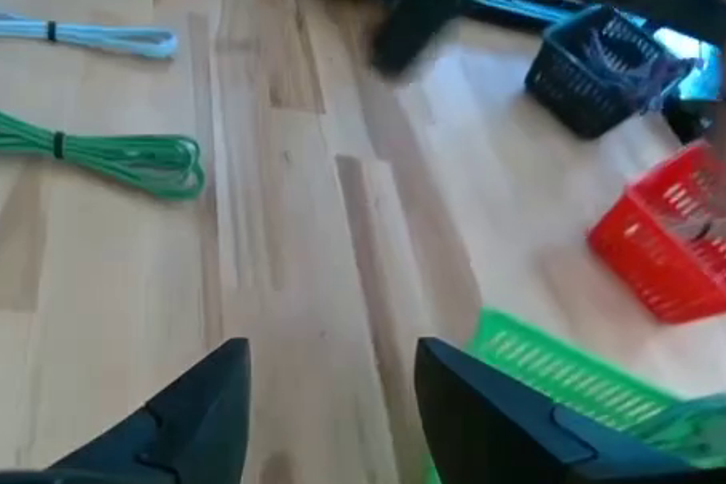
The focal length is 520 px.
Is the green basket near (557, 369) left or right of the robot hand?
Right.
Where's the red basket near (699, 278) relative to the claw, left or right?
Right.
Determine the axial distance between the fingertips and the red basket near (699, 278). Report lengths in mm. A rough figure will do.
229 mm.
Estimate how far from the lens the green basket near (557, 369) is. Report lengths in mm. A rough figure will do.
278 mm.
Is the green basket near (557, 369) higher or lower than the gripper's aim point in the wrist camera, and by what distance (mm)? A rough figure will do.
Down: 93 mm.
